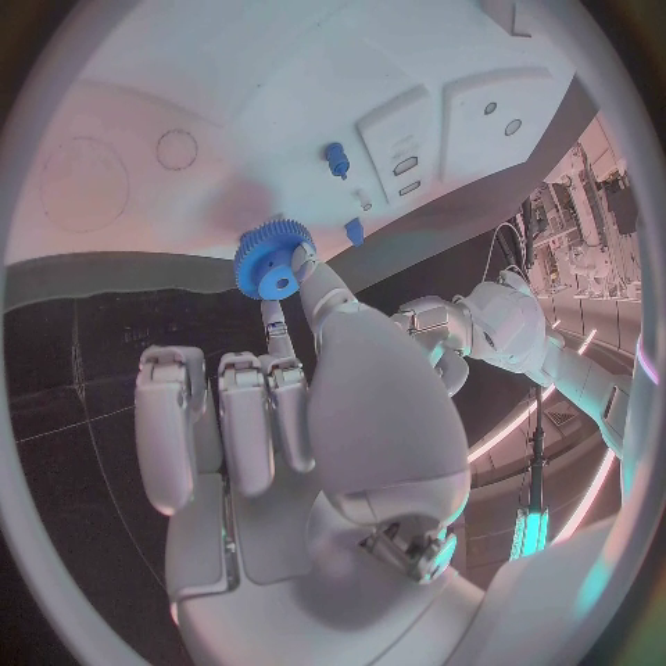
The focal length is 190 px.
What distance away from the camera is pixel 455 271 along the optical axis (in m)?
0.63

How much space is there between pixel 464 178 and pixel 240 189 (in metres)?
0.25

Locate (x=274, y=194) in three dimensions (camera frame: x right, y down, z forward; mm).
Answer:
(-44, -92, 136)

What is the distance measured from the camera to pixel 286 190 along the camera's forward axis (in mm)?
137

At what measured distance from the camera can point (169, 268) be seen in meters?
0.15

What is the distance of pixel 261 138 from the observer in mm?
85

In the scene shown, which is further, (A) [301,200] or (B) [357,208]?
(B) [357,208]

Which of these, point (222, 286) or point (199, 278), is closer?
point (199, 278)

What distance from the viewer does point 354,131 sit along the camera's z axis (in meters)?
0.10

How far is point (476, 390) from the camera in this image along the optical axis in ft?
3.01

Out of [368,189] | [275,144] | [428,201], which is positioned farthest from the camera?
[428,201]

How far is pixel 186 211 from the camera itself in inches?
4.15

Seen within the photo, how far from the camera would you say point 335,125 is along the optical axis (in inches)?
3.65

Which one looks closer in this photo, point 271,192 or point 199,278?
point 271,192

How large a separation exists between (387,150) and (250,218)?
12.6cm

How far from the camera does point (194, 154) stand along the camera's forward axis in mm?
72

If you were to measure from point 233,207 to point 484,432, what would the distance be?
1.55 metres

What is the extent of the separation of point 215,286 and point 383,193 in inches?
9.59

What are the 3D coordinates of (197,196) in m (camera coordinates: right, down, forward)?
(-0.091, -0.078, 0.100)

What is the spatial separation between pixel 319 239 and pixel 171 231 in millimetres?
177

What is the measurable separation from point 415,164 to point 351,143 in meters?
0.07

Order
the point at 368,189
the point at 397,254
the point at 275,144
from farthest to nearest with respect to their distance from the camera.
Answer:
1. the point at 397,254
2. the point at 368,189
3. the point at 275,144

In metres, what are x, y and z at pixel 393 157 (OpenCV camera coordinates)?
(0.055, -0.117, 0.123)
